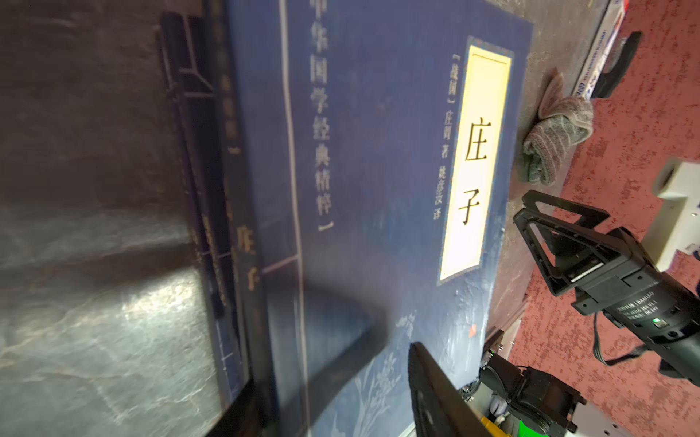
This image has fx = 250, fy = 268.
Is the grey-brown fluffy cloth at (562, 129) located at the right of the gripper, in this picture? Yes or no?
Yes
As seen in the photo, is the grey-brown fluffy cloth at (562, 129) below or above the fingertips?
Above
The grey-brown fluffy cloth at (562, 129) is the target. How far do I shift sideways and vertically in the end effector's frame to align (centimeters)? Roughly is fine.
29 right / 4 up
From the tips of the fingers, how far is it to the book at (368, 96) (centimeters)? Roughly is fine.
9
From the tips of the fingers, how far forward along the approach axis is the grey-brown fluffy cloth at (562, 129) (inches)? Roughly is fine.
11
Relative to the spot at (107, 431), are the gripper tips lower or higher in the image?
Higher
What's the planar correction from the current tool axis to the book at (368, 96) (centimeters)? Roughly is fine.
1 right / 9 up
